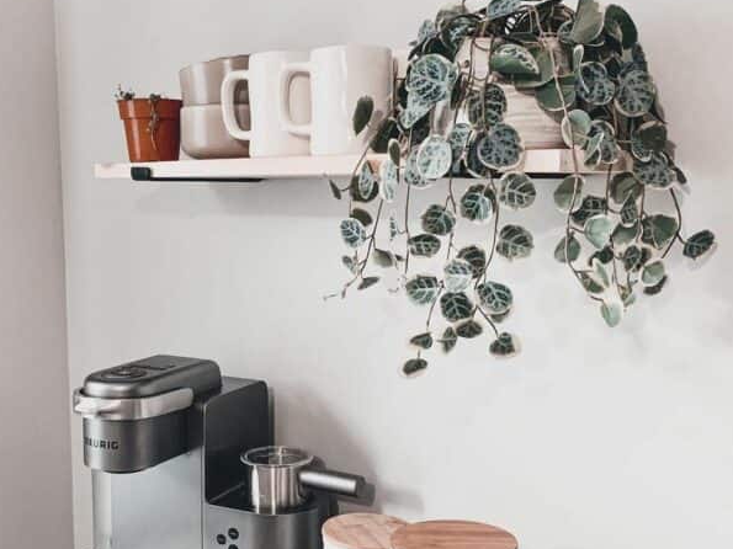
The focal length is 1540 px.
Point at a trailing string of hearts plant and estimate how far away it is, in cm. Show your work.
Pixel: (493, 154)
Opposite edges: (404, 372), (633, 25)
Span in the image = √((633 - 404)² + (372 - 25)²) = 416 px
Real span ≈ 38.9 cm
Depth = focal length × real span / span in the image = 1540 × 38.9 / 416 = 144.0 cm
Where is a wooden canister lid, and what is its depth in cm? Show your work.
Pixel: (453, 544)
Opposite edges: (391, 542), (518, 547)
Span in the image = √((518 - 391)² + (547 - 542)²) = 127 px
Real span ≈ 12.9 cm
Depth = focal length × real span / span in the image = 1540 × 12.9 / 127 = 156.4 cm
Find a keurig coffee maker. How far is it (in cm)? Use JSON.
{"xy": [195, 494], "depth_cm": 186.6}
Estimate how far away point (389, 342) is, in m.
1.81
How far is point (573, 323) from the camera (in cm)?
161.3
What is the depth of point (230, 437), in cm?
191.1
